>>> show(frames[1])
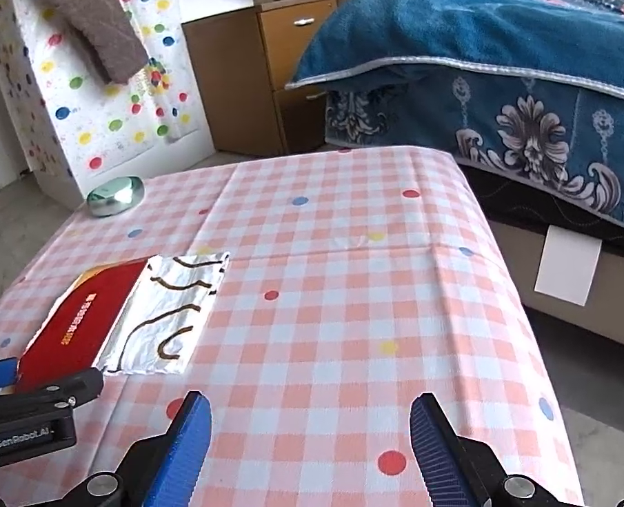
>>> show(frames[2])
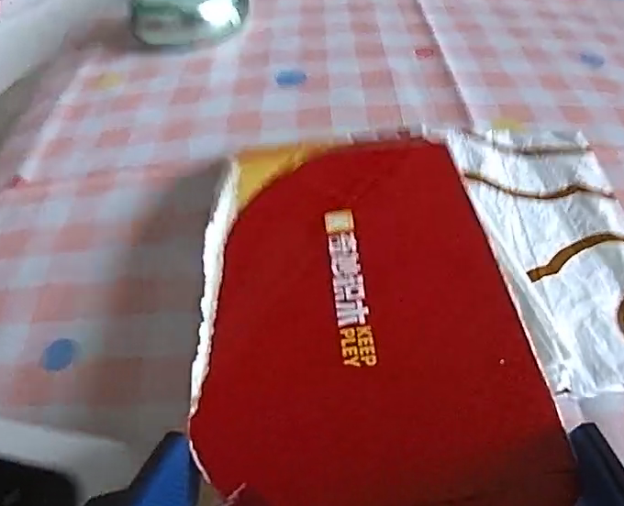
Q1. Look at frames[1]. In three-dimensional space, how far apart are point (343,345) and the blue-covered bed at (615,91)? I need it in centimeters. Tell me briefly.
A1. The distance is about 38.0 centimeters.

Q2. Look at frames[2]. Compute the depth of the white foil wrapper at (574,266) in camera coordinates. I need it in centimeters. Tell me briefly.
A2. About 16.4 centimeters.

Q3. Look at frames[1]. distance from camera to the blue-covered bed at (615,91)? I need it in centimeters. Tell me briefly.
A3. Around 33.1 centimeters.

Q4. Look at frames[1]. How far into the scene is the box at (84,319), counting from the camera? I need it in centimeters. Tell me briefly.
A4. Roughly 27.0 centimeters.

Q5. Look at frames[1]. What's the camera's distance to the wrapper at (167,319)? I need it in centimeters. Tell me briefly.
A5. Around 26.9 centimeters.

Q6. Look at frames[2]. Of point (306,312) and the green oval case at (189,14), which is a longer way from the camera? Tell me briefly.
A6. Farther: the green oval case at (189,14)

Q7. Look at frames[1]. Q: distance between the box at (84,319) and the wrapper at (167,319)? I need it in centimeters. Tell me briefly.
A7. That's roughly 6.6 centimeters.

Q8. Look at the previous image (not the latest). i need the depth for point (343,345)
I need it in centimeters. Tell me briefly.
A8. I'd say 23.1 centimeters.

